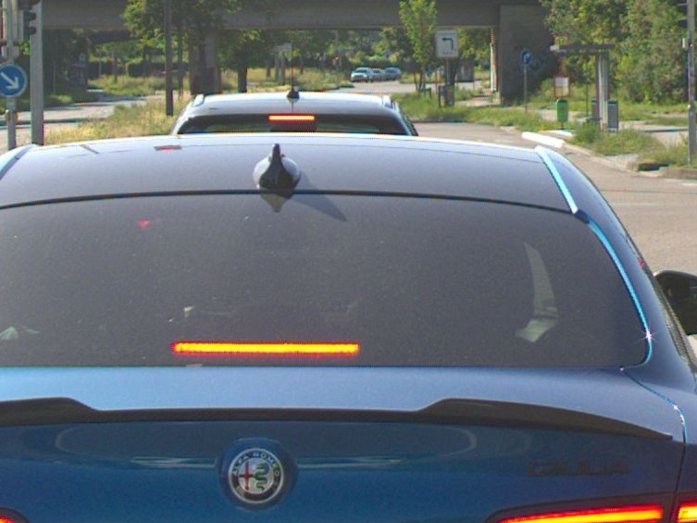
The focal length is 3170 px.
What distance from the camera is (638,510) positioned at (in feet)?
15.2

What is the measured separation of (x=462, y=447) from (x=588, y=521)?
210 millimetres

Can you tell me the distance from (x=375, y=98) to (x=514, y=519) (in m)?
11.8

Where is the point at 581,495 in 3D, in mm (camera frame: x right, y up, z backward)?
(339, -338, -4627)

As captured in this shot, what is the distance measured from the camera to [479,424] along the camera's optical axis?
480 cm

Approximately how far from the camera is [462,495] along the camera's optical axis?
4.60 metres

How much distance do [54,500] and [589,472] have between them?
774 millimetres

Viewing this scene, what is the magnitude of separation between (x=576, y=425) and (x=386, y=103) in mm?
11181

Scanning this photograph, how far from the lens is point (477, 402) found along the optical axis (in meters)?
4.91

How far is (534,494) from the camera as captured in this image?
4604 millimetres

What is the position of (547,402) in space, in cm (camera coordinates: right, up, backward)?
(31, -22, -493)

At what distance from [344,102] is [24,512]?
445 inches

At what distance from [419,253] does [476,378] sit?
1.31 ft

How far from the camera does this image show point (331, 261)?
5.00m

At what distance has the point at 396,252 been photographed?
17.0 ft

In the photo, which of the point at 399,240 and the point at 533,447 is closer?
the point at 533,447

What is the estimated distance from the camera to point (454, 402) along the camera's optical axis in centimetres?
488

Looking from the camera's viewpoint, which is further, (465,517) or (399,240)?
(399,240)

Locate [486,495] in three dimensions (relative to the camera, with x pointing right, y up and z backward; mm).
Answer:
(200, -336, -4605)

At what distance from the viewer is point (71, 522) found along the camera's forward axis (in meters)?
4.57
